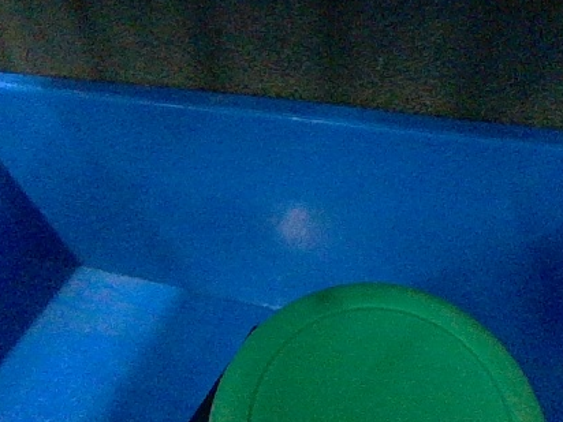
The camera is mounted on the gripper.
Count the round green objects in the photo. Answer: One
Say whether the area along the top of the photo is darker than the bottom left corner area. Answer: Yes
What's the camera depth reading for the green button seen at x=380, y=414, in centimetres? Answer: 6.5 cm
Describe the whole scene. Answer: The view looks into a blue container with smooth, slightly shiny walls. A round green object with a raised rim fills much of the lower right and is cut off by the bottom edge. Beyond the container's rim, the top of the photo is dark and grainy.
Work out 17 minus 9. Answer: 8
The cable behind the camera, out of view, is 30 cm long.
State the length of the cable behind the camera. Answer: 30 cm
